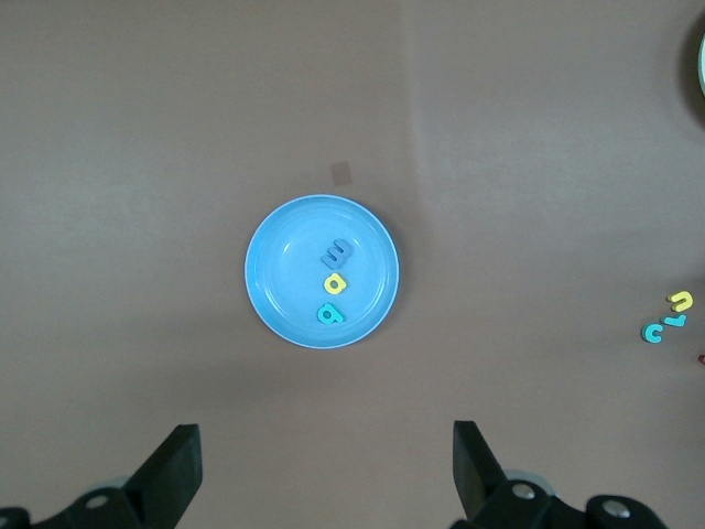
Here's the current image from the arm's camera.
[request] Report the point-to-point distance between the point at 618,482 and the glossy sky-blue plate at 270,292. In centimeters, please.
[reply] 54.1
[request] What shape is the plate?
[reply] The plate is round.
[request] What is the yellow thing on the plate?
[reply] It is a small letter-shaped piece with a hole in it.
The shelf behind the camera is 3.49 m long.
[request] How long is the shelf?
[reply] 3.49 m
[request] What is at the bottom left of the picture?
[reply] A black gripper finger
